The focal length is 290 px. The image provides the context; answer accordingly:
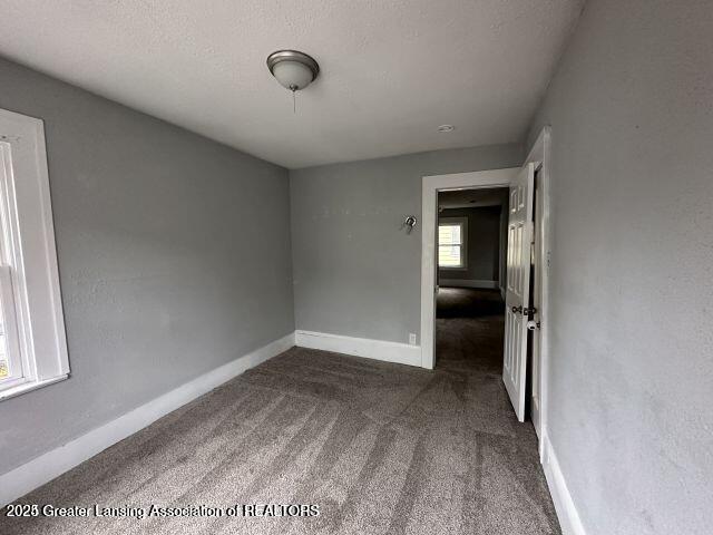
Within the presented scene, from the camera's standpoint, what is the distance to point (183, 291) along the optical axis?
2449 millimetres

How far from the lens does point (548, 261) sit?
174cm

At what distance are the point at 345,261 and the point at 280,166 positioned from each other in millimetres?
1396

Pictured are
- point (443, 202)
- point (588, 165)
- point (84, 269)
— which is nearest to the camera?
point (588, 165)

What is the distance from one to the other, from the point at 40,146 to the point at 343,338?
2.97 metres

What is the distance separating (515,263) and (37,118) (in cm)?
329

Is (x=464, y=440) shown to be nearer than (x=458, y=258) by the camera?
Yes

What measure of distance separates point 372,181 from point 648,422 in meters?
2.95

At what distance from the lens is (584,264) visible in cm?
123

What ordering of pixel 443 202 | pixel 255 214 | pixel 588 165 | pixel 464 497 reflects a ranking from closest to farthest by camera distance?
pixel 588 165 → pixel 464 497 → pixel 255 214 → pixel 443 202

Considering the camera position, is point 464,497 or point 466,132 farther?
point 466,132

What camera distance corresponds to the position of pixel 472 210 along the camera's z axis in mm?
8398

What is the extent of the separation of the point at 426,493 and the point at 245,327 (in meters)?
2.24

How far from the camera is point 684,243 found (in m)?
0.65

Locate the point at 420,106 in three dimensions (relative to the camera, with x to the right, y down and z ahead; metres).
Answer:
(0.44, -1.12, 2.04)

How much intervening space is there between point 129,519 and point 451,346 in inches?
134

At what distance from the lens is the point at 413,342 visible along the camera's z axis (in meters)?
3.24

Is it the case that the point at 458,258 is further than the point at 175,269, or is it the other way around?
the point at 458,258

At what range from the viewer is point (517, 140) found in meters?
2.70

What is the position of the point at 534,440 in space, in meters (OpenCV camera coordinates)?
(1.20, 1.17, 1.98)

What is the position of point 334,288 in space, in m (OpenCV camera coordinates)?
(-0.27, 0.25, 3.62)

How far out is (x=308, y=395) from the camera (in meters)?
2.62

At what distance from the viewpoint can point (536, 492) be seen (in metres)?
1.58
